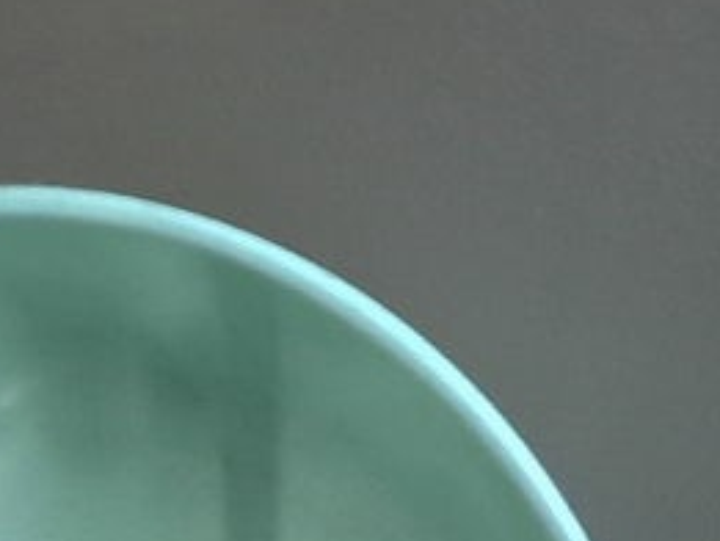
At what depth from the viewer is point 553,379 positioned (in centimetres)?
18.1

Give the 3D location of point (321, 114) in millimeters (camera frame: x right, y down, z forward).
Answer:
(-6, -23, 183)

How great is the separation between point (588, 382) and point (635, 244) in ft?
0.07

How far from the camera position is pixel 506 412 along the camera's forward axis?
0.18 metres

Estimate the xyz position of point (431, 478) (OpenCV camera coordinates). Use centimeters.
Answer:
(1.0, 2.9, 18.1)

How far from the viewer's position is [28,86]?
190mm

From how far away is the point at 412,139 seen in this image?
18.1 cm

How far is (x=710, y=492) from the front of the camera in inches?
7.03

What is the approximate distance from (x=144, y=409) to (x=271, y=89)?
49 millimetres

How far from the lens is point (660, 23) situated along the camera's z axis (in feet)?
0.57

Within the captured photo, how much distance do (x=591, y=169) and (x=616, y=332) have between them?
0.02 meters

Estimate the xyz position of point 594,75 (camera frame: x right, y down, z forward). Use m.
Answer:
(0.033, -0.027, 0.175)

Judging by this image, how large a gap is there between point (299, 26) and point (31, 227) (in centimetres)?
5.0

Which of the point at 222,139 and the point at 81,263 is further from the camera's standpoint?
the point at 222,139

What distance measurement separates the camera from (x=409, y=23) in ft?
0.59

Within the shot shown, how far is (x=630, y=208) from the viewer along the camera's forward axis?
176mm

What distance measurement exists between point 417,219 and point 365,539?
0.150 ft

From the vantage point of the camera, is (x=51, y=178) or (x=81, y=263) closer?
(x=81, y=263)

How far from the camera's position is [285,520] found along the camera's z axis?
185 millimetres
